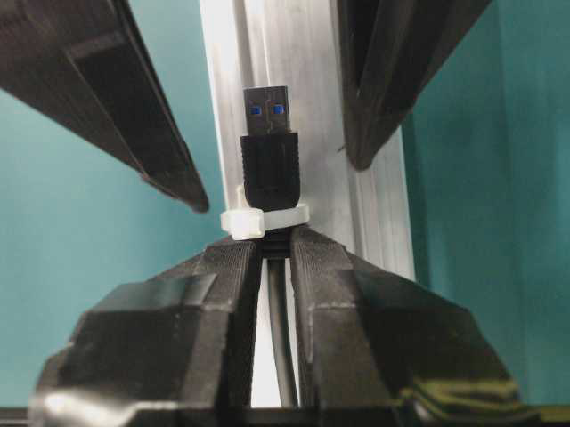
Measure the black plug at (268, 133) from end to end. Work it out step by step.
Real span ~ 3.3 cm
Edges: (265, 87), (274, 209)
Apparent span = sqrt((274 - 265)**2 + (209 - 87)**2) = 122 px
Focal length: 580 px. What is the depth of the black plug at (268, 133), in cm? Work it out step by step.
Distance from the camera = focal length * real span / apparent span = 580 * 3.3 / 122 = 15.7 cm
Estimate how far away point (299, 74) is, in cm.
19.1
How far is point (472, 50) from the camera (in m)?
0.206
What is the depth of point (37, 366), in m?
0.226
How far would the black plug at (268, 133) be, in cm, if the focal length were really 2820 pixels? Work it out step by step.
Distance from the camera = focal length * real span / apparent span = 2820 * 3.3 / 122 = 76.3 cm
